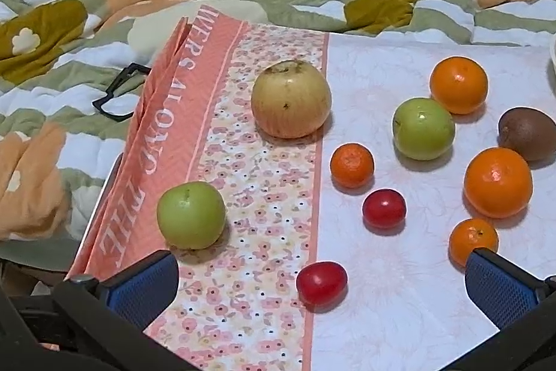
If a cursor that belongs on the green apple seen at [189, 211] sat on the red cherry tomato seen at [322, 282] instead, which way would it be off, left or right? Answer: Right
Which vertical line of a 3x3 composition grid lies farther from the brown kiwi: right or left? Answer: Left
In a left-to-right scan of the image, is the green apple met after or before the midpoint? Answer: Before
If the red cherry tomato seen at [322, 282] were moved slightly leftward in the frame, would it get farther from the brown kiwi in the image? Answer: Yes
